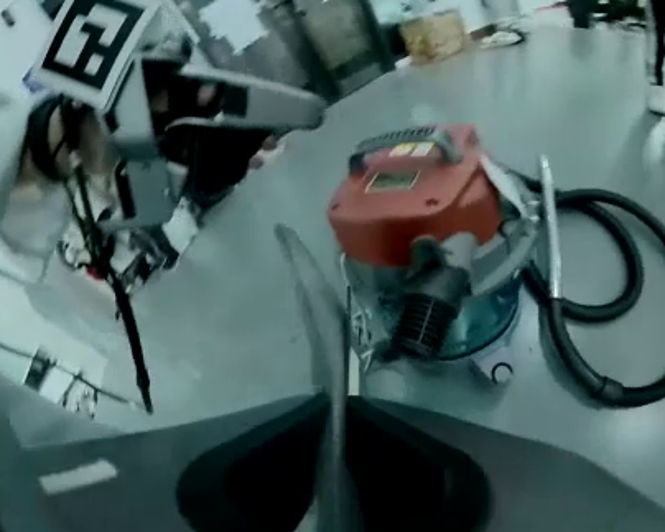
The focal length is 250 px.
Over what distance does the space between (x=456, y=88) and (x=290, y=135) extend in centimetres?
166.3

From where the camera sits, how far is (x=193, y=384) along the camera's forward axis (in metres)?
0.930

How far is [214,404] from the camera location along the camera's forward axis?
80.9 centimetres

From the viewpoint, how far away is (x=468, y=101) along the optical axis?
48.30 inches

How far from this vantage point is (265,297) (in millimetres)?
1019

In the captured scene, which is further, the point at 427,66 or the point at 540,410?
the point at 427,66

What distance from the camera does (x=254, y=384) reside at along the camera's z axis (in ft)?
2.564

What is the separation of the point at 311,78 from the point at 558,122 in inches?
93.09

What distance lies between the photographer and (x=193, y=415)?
824 millimetres

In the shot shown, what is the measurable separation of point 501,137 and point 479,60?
5.206 feet

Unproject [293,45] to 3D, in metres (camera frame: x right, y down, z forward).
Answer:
(-0.410, -2.197, 2.015)

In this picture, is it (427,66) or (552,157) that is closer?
(552,157)

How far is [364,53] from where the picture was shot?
7.345ft

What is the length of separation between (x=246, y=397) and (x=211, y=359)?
29.5cm

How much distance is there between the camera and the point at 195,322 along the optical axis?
119.2 centimetres

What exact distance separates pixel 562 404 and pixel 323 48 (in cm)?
313.0

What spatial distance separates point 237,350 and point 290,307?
276mm

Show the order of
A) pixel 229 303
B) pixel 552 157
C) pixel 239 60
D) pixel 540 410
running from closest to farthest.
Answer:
pixel 540 410
pixel 552 157
pixel 229 303
pixel 239 60

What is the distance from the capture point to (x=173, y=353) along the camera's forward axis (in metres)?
1.138

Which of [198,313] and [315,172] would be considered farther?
[315,172]

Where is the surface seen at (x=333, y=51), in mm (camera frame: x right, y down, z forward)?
(-18, -2244, 2158)

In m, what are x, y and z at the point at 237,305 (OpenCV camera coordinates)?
(-0.429, 0.176, 1.085)

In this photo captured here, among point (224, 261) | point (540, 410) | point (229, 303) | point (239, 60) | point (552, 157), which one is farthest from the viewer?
point (239, 60)
